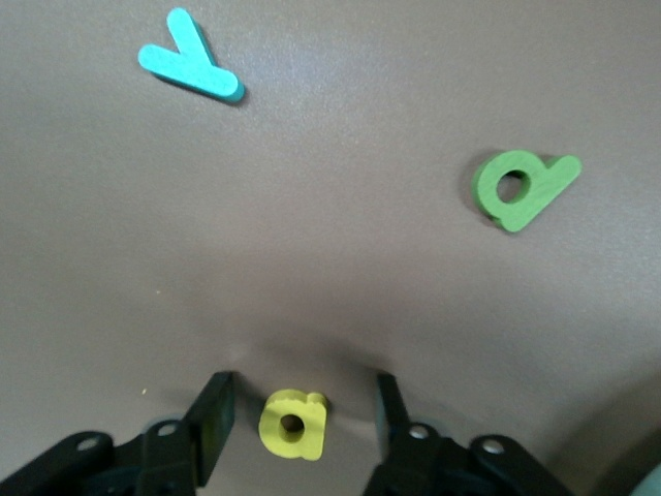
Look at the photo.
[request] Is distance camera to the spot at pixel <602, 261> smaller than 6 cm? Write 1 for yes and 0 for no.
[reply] 0
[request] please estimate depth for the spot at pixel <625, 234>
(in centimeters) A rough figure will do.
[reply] 14 cm
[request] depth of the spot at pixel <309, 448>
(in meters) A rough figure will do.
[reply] 0.15 m
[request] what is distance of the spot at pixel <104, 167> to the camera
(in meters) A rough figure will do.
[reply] 0.15 m
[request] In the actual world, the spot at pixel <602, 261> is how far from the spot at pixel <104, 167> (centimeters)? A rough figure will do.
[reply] 18 cm
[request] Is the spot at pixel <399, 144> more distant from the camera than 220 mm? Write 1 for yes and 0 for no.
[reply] 0
